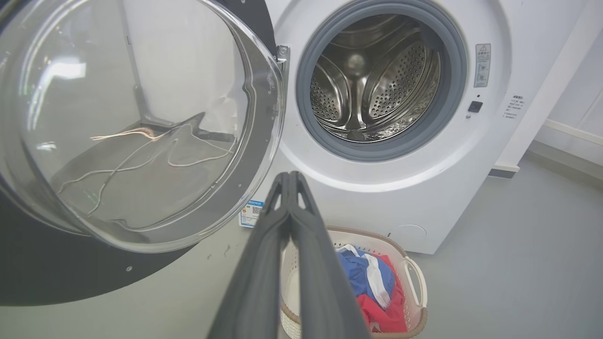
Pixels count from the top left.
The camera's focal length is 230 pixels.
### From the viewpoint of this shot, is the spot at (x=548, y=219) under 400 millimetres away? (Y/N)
N

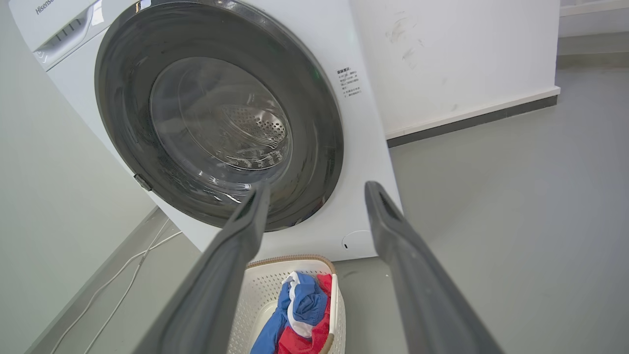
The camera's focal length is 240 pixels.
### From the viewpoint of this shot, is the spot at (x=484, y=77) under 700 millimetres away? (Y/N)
N

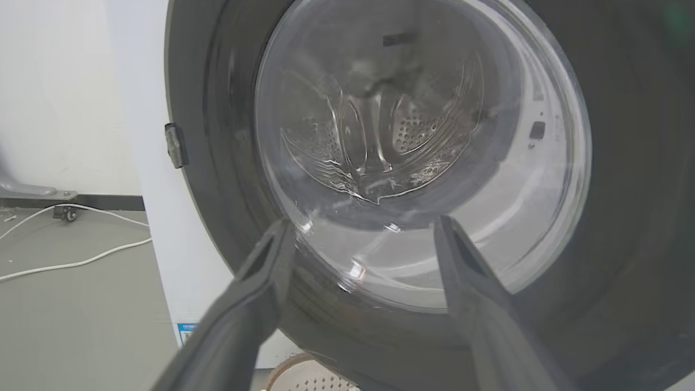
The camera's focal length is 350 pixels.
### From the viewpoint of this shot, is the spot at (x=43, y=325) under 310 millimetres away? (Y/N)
N

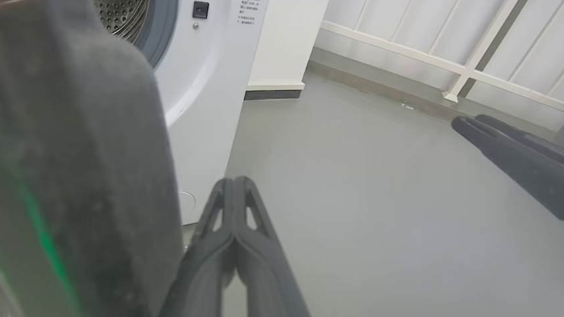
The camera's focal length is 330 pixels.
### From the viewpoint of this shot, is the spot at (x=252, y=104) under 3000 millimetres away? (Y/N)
Y

